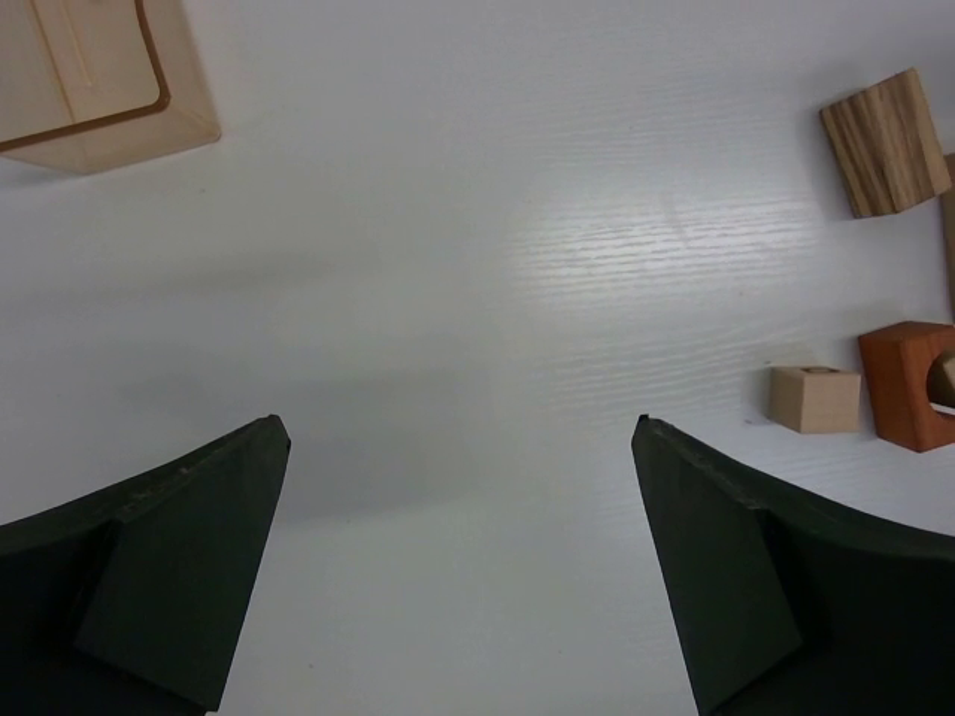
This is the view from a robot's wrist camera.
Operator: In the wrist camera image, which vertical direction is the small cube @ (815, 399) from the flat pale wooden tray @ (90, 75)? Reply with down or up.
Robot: down
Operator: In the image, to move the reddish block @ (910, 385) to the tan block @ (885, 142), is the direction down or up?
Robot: up
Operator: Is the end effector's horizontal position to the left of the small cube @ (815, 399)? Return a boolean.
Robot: true
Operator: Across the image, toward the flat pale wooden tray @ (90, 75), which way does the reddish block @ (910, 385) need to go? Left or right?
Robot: left
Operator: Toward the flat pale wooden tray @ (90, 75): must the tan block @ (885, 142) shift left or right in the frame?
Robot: left
